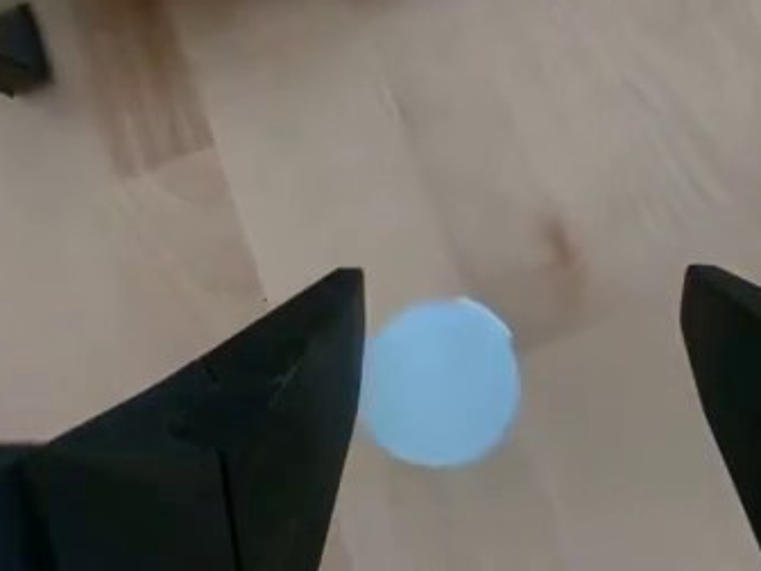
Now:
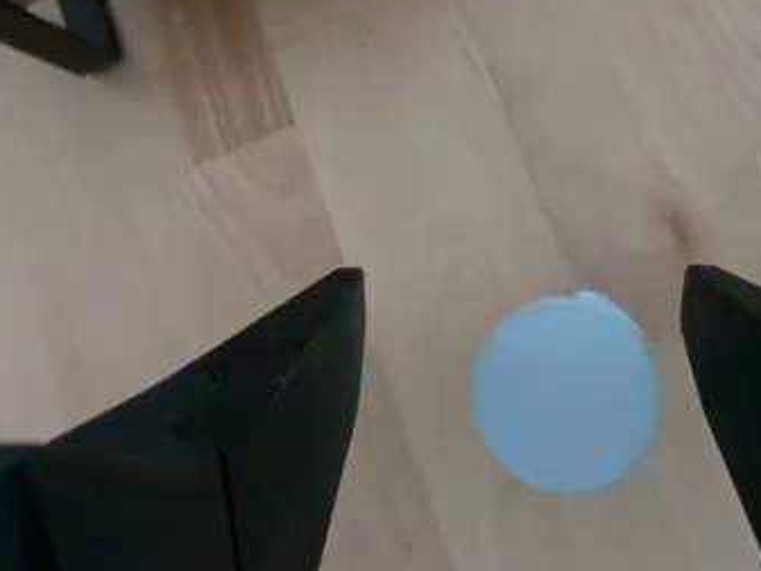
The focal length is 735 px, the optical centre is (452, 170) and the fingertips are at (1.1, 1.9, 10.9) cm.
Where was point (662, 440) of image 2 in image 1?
[524, 422]
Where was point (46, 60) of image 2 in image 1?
out of view
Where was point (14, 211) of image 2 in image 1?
out of view
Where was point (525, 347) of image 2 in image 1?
[410, 346]
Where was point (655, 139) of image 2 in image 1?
[540, 164]
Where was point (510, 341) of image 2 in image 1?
[397, 340]
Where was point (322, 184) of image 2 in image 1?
[237, 200]
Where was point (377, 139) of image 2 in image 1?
[289, 159]
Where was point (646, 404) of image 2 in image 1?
[510, 393]
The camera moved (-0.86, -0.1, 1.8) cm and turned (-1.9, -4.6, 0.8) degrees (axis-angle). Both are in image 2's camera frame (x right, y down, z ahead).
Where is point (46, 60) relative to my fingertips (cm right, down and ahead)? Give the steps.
In image 1: out of view, so can't triangulate
Estimated depth ≈ 16.9 cm
Right of the camera = (x − centre x) × depth / focal length = (46 − 452) × 16.9 / 735 = -9.3 cm
Down from the camera = (y − centre y) × depth / focal length = (60 − 170) × 16.9 / 735 = -2.5 cm
Offset = (right, down, depth) − fingertips = (-9.3, -2.5, 16.9) − (1.1, 1.9, 10.9) = (-10.4, -4.4, 6.0) cm
Would the fingertips close on that exact spot? no
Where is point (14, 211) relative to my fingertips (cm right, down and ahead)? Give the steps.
In image 1: out of view, so can't triangulate
Estimated depth ≈ 18.3 cm
Right of the camera = (x − centre x) × depth / focal length = (14 − 452) × 18.3 / 735 = -10.9 cm
Down from the camera = (y − centre y) × depth / focal length = (211 − 170) × 18.3 / 735 = 1.0 cm
Offset = (right, down, depth) − fingertips = (-10.9, 1.0, 18.3) − (1.1, 1.9, 10.9) = (-12.0, -0.9, 7.4) cm
Would the fingertips close on that exact spot? no
